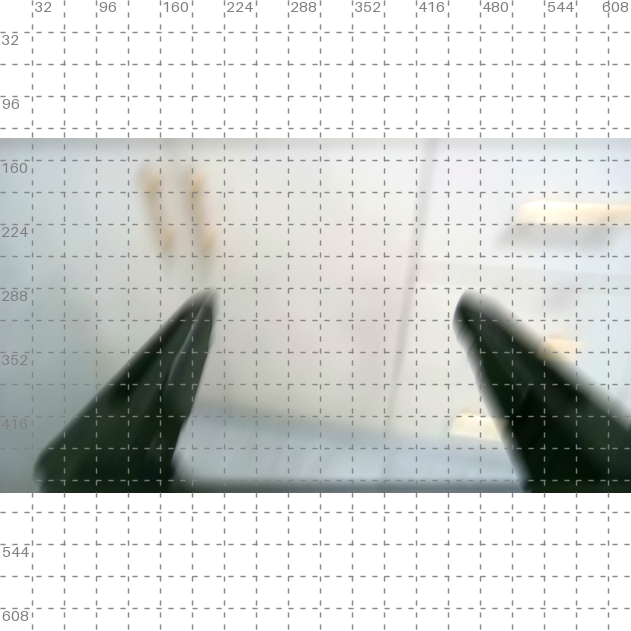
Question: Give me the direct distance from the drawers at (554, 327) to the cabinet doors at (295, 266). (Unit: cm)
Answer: Approximately 48.1 cm

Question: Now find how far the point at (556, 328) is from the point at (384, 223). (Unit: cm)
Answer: Approximately 36.7 cm

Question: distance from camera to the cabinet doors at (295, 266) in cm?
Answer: Approximately 60.6 cm

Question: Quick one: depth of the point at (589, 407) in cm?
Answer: Approximately 7.5 cm

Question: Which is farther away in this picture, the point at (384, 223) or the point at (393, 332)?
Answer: The point at (393, 332)

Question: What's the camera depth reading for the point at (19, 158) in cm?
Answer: Approximately 55.2 cm

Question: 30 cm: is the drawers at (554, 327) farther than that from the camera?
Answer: Yes

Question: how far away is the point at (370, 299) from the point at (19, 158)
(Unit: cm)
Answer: Approximately 66.5 cm

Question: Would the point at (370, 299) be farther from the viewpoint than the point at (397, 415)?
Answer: No

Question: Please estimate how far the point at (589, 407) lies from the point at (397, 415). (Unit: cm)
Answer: Approximately 79.1 cm

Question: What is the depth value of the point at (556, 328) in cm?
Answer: Approximately 57.2 cm

